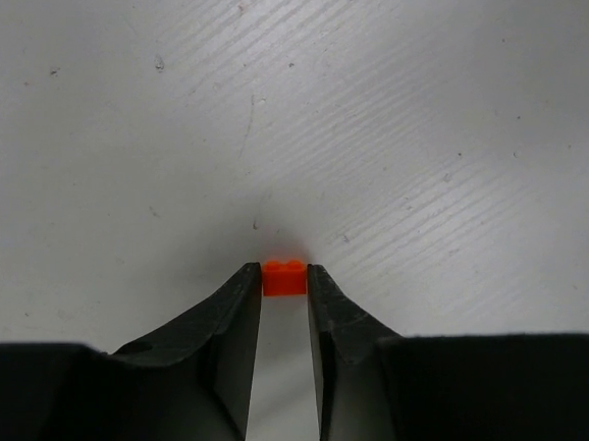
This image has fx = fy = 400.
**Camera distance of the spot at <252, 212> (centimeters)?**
Somewhere near 14.7 cm.

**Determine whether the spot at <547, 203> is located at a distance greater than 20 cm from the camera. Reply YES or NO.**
NO

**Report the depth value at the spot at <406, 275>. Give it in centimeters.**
Somewhere near 15.5 cm.

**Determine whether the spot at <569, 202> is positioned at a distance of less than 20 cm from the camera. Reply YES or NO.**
YES

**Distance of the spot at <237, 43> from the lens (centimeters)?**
Roughly 13.4 cm.

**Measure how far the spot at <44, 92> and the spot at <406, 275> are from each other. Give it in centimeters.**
roughly 14.5 cm

